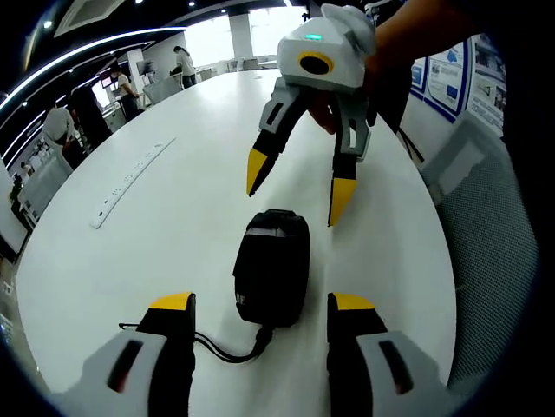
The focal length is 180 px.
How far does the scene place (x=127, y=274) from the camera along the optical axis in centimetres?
16.4

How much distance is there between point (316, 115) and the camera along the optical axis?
19.2cm

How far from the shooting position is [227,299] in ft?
0.49

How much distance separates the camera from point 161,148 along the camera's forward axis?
362 mm

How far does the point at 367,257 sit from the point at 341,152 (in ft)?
0.36

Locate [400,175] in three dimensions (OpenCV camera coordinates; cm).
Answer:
(21.9, -5.5, 24.8)

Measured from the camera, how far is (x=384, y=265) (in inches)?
6.25

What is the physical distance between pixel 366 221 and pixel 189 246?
8.16 inches

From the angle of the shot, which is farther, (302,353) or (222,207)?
(222,207)

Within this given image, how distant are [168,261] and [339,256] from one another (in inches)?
7.25

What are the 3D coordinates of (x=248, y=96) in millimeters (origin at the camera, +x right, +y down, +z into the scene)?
(-77, -405, 572)

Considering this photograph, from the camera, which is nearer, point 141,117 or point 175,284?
point 175,284

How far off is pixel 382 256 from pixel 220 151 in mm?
301

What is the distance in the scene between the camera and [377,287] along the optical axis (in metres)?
0.14

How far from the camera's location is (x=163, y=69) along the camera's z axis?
2.82 meters

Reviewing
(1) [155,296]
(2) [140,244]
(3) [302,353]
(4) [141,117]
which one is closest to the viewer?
(3) [302,353]

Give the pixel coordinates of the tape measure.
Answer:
(273, 265)

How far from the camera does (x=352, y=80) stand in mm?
108
